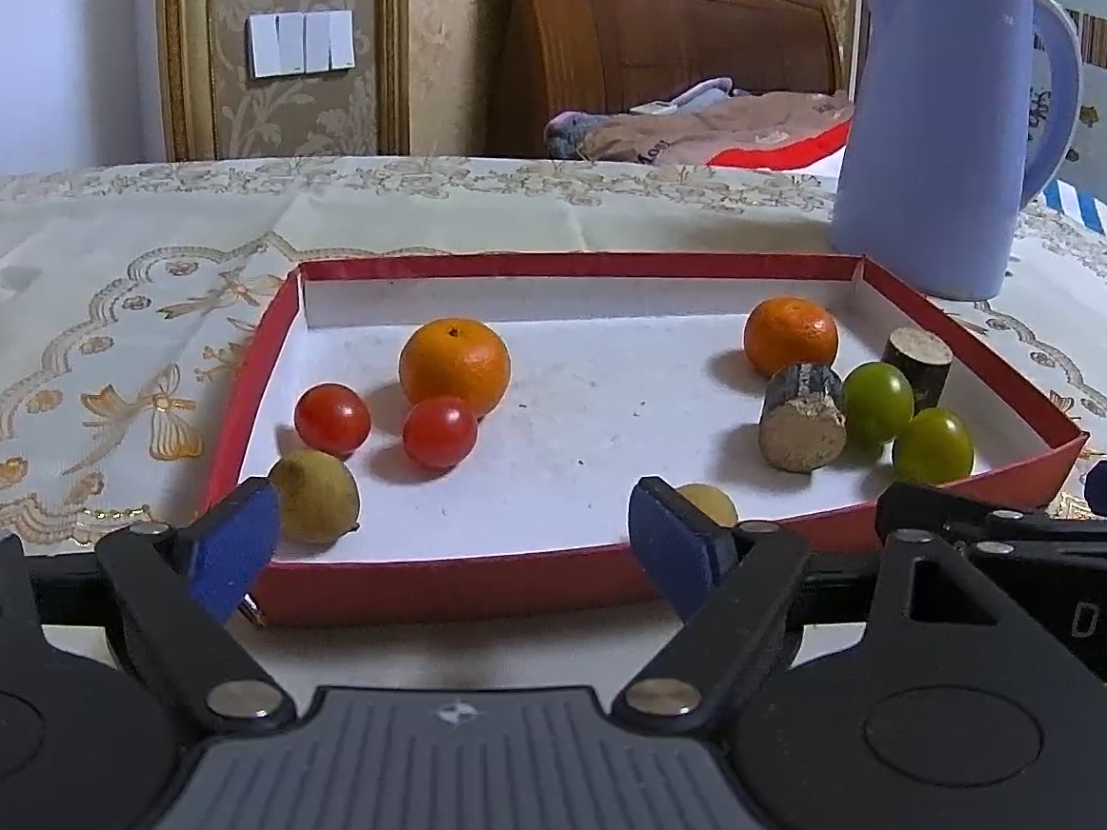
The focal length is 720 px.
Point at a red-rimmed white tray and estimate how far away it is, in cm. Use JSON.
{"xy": [634, 378], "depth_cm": 30.7}
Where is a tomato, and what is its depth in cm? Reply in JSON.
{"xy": [332, 422], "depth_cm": 24.5}
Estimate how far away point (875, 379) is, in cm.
24.2
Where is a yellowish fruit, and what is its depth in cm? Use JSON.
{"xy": [316, 490], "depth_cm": 20.1}
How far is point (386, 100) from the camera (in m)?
1.104
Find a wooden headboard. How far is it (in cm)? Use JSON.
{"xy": [617, 17], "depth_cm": 136.3}
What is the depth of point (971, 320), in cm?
37.3
